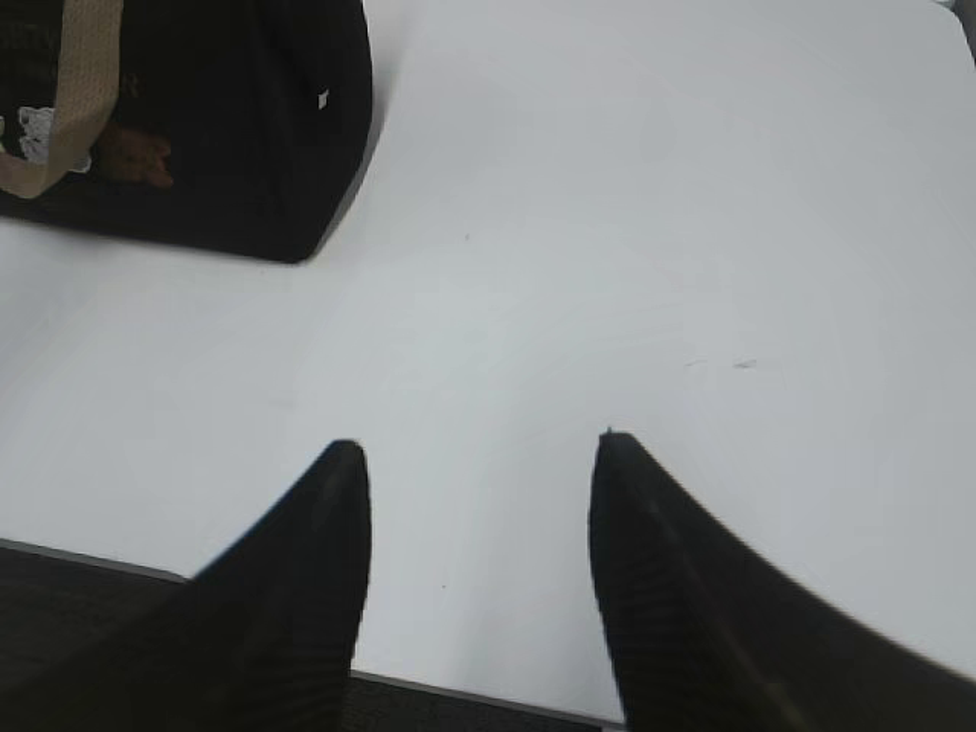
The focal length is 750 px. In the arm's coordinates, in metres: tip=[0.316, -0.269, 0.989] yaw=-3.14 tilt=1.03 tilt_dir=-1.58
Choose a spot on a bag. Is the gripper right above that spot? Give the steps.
Bag: pixel (229, 121)
Spot straight below the gripper: (470, 711)
Offset right in the picture ~ -0.114 m
Offset up in the picture ~ 0.242 m
Picture right, in the arm's axes = (cos(yaw), sin(yaw)) = (cos(-3.14), sin(-3.14)) = (-1.000, -0.002)
Picture up, in the arm's axes = (-sin(yaw), cos(yaw)) = (0.002, -1.000)
Move = offset right * picture right + offset up * picture up = -0.114 * (-1.000, -0.002) + 0.242 * (0.002, -1.000) = (0.114, -0.242) m
Target = tip + move = (0.316, -0.269) + (0.114, -0.242) = (0.430, -0.511) m
Length of the move = sqrt(0.114**2 + (-0.242)**2) = 0.268 m
Lined up (within 0.02 m)? 0.268 >= 0.02, so no
